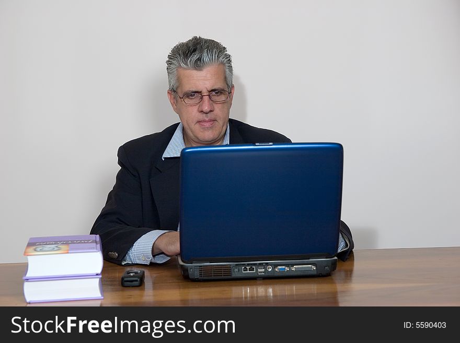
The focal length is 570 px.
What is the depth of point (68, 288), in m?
1.437
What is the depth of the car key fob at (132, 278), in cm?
158.1
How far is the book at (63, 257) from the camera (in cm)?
142.3
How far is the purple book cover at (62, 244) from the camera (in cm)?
151.3
